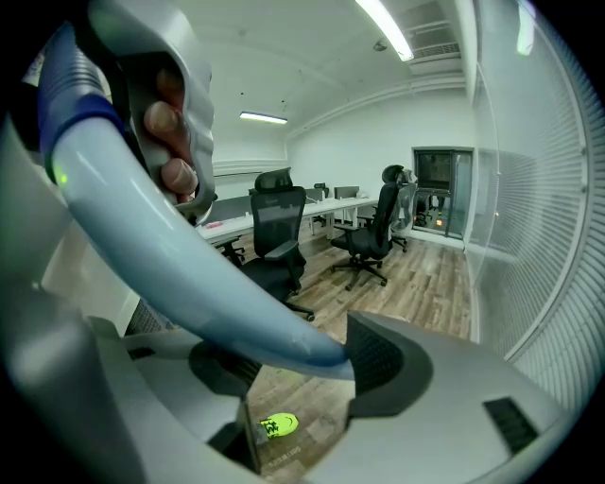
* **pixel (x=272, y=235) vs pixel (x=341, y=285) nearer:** pixel (x=272, y=235)
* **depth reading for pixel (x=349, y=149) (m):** 3.2
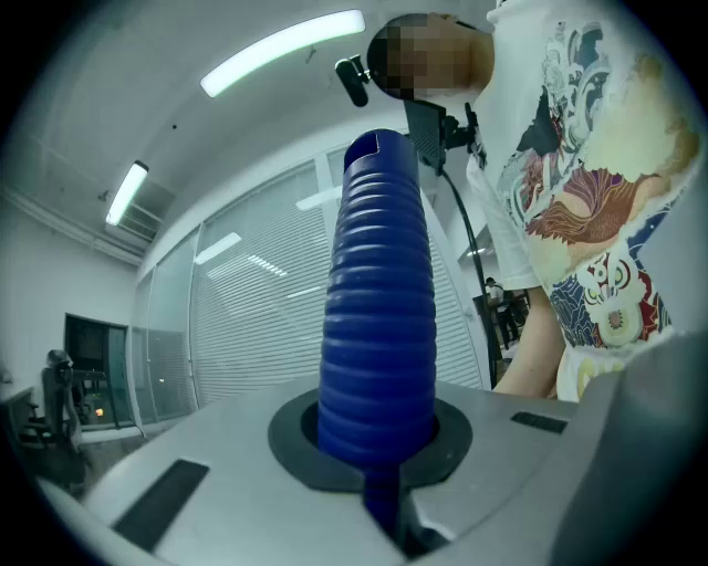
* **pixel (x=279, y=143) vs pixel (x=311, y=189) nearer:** pixel (x=311, y=189)
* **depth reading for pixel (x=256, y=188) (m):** 1.1
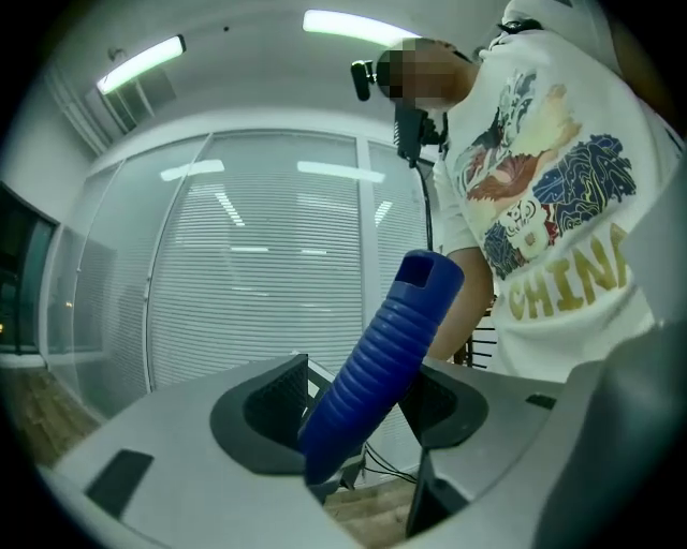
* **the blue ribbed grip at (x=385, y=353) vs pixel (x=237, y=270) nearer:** blue ribbed grip at (x=385, y=353)
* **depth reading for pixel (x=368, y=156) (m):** 1.1
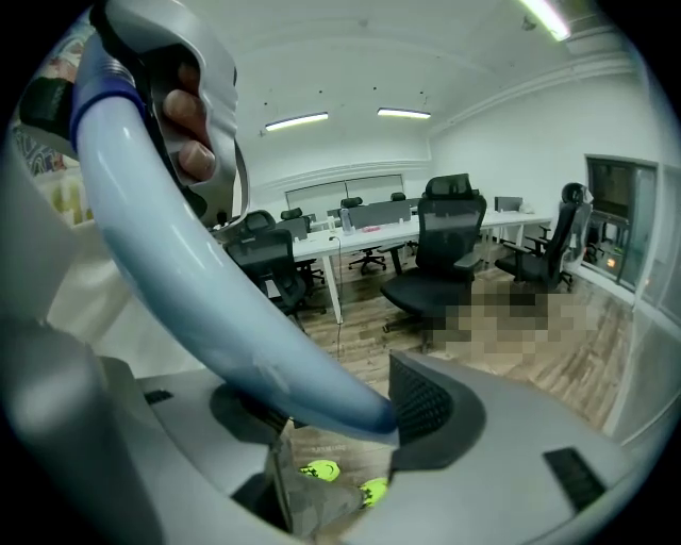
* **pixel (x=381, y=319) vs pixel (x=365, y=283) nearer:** pixel (x=381, y=319)
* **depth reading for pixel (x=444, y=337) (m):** 1.3
